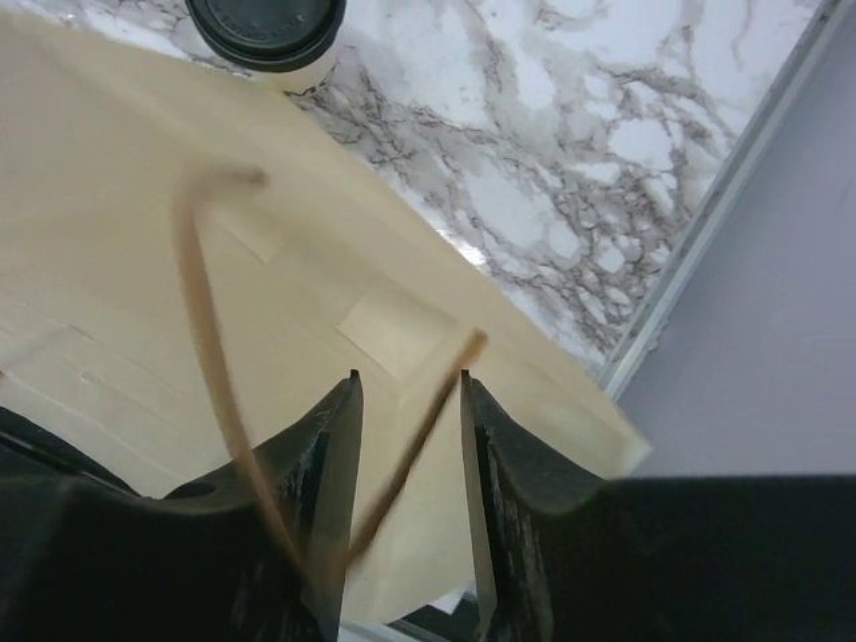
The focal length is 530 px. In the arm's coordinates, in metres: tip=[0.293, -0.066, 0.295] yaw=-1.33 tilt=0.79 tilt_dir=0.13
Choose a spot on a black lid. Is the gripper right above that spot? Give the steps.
Black lid: at (272, 36)
Spot straight below the gripper: (385, 317)
Error right in the picture ≈ -0.063 m
Error up in the picture ≈ 0.167 m
Picture right, in the arm's axes = (cos(yaw), sin(yaw)) = (cos(-1.33), sin(-1.33)) = (0.238, -0.971)
Picture up, in the arm's axes = (-sin(yaw), cos(yaw)) = (0.971, 0.238)
Move = error right × picture right + error up × picture up = -0.063 × (0.238, -0.971) + 0.167 × (0.971, 0.238) = (0.147, 0.101) m
Target = tip + move = (0.293, -0.066) + (0.147, 0.101) = (0.440, 0.035) m
Length of the move = √(0.147² + 0.101²) = 0.178 m
Lined up (within 0.02 m)? 0.178 ≥ 0.02, so no
